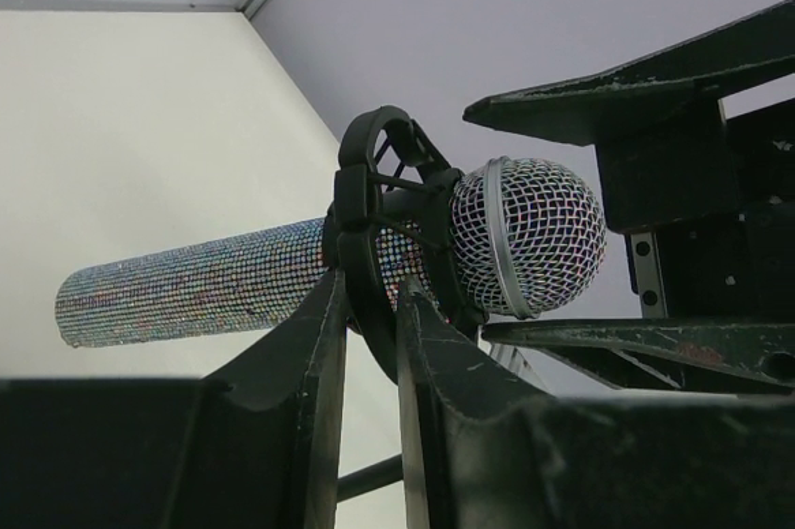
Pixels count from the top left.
- gripper lateral delta to the glittery microphone at [195, 288]: left: 6.7 cm
- fingertip plane to the glittery microphone at [195, 288]: 3.1 cm
